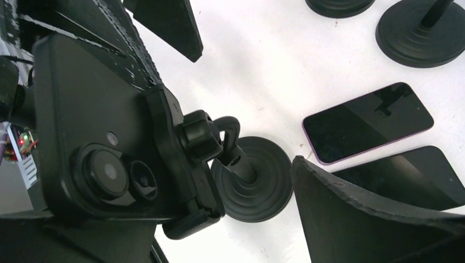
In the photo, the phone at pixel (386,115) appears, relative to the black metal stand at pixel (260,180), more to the right.
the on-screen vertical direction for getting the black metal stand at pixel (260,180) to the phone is up
